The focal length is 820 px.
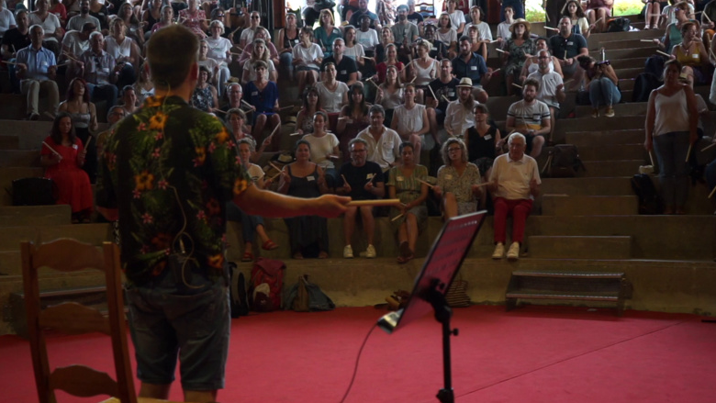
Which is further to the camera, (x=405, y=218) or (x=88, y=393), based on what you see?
(x=405, y=218)

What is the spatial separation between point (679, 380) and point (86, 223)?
580 cm

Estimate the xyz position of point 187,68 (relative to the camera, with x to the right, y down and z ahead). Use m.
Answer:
(-0.50, -0.39, 2.39)

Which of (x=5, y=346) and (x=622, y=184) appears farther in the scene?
(x=622, y=184)

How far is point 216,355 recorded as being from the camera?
2.37 m

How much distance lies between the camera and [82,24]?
40.8 ft

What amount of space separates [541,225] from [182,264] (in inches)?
259

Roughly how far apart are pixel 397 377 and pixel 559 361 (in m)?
1.14

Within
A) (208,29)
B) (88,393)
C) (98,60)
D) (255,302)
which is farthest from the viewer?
(208,29)

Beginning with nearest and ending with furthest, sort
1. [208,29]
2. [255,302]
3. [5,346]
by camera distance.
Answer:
[5,346] < [255,302] < [208,29]

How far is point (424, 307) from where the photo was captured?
248 cm

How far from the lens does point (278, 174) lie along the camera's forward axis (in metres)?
8.78

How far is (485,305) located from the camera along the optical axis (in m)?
7.97

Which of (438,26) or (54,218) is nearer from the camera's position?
(54,218)

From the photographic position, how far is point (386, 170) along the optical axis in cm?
937

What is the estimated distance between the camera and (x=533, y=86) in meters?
9.88

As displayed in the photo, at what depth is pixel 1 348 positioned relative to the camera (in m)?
6.28

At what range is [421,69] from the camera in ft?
37.6

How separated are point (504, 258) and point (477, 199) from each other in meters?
0.83

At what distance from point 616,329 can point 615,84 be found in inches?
202

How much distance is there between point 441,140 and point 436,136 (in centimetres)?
9

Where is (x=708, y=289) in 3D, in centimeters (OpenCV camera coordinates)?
(306, 77, 716)

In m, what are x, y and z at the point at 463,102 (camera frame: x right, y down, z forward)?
(1.32, -1.24, 10.26)
